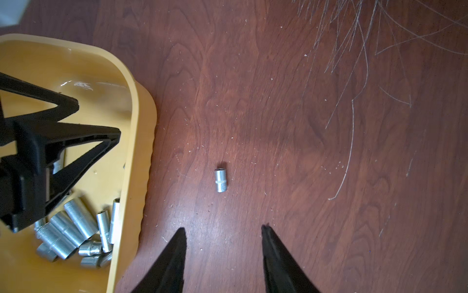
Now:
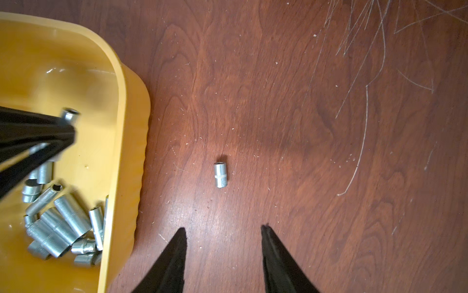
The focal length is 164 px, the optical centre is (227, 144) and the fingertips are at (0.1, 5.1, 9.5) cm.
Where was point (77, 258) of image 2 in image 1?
[83, 260]
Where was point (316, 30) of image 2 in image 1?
[306, 51]
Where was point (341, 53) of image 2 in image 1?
[329, 71]
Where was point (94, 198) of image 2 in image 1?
[101, 202]
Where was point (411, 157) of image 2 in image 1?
[393, 165]
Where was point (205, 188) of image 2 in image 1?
[206, 192]
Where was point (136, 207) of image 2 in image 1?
[141, 211]
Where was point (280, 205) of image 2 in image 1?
[276, 209]
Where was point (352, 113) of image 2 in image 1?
[339, 124]
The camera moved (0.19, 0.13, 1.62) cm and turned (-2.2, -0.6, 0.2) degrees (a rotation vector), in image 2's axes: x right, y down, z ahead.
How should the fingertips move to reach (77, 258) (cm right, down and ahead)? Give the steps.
In image 1: (83, 260)
Lens distortion: small
Corrected for the turn = (83, 260) rotated by (2.2, 0.6, -0.2) degrees = (90, 250)
Shift in x = 90 - 77 = 13 px
Pixels from centre = 90 - 227 = -137 px
Depth = (focal length · move right - pixels from centre · move ahead) / shift = (164 · 0.19 - (-137) · 1.62) / 13 = (31.16 - (-221.94)) / 13 = 253.1 / 13 = 19.5 cm
Right of the camera ≈ -17.8 cm
Down from the camera ≈ 12.7 cm
From the fingertips = (right, down, depth) - fingertips = (-17.8, 12.7, 19.5) - (0.1, 5.1, 9.5) = (-17.9, 7.6, 10.0) cm
Between the fingers? no
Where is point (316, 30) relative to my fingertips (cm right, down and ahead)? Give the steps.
In image 1: (306, 51)
Lens distortion: small, but non-square pixels can throw off triangulation
Estimated depth ≈ 17.2 cm
Right of the camera ≈ 9.4 cm
Down from the camera ≈ -11.1 cm
From the fingertips = (right, down, depth) - fingertips = (9.4, -11.1, 17.2) - (0.1, 5.1, 9.5) = (9.3, -16.2, 7.7) cm
Between the fingers? no
